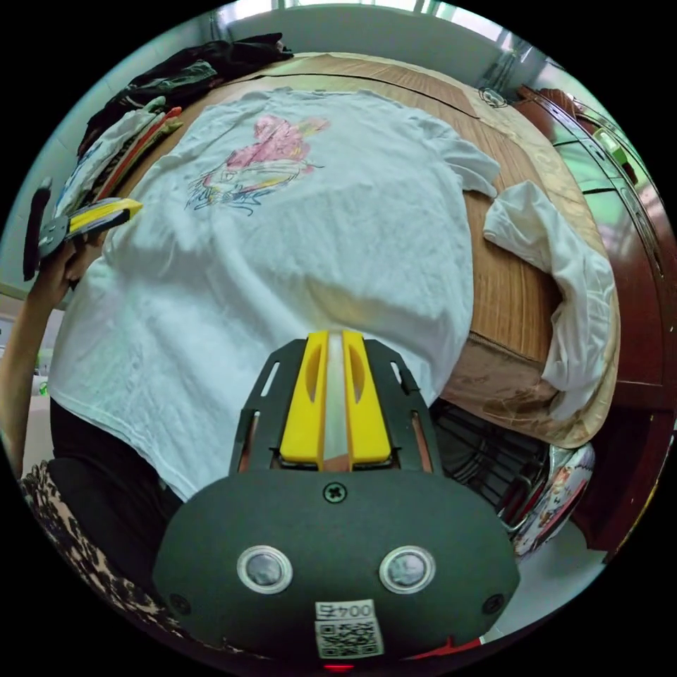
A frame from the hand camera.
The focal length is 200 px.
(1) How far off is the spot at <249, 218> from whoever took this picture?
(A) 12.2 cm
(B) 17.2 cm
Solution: B
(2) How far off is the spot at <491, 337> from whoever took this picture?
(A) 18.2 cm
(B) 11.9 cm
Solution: A
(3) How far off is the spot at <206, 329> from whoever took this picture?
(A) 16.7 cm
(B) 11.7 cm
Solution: A
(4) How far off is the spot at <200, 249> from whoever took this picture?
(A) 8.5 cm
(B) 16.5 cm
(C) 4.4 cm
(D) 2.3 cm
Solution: B
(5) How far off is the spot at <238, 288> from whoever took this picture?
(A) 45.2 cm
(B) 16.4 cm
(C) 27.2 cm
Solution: B
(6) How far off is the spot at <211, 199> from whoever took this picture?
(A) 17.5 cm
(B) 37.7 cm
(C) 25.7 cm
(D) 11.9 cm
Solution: A
